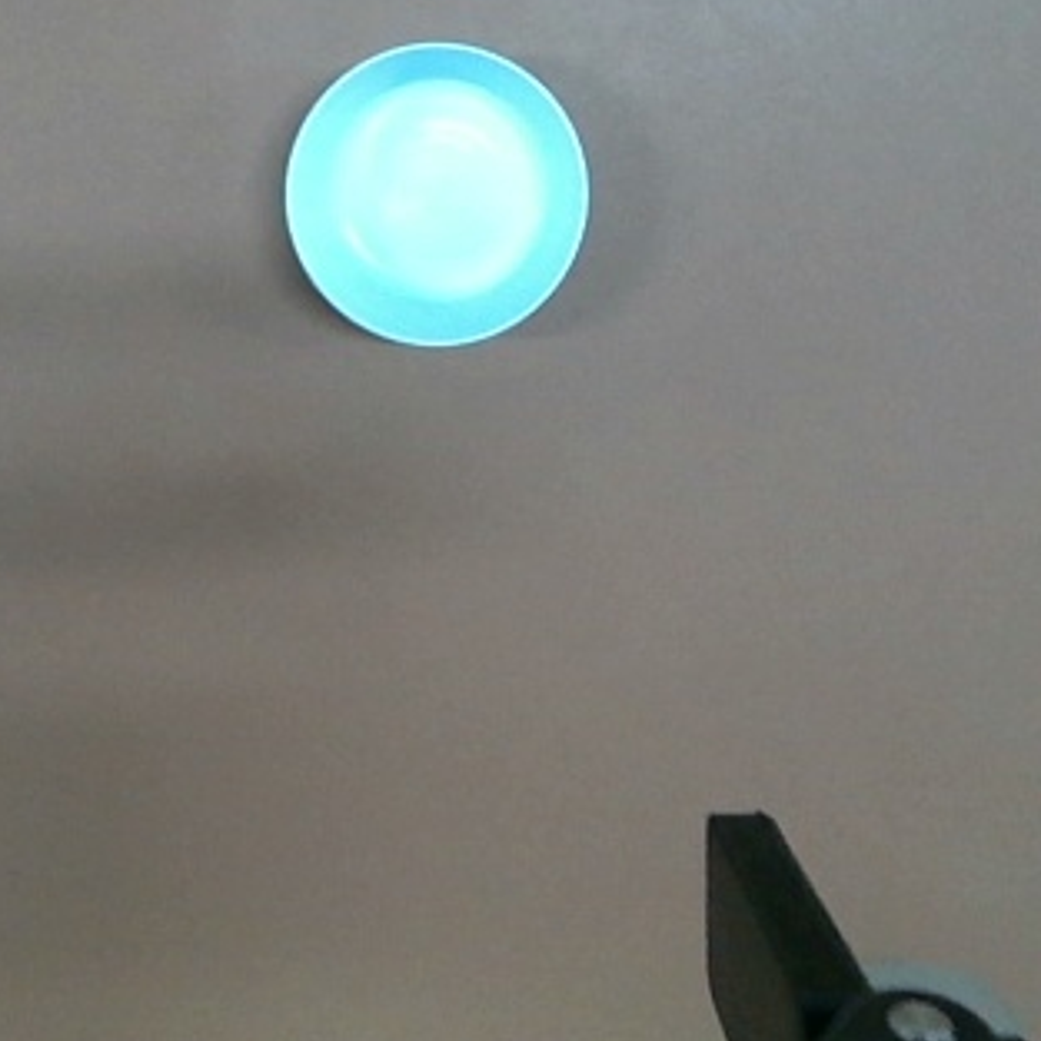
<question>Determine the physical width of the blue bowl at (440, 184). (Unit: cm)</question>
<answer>roughly 12.1 centimeters</answer>
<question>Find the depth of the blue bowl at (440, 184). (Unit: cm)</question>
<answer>roughly 54.6 centimeters</answer>
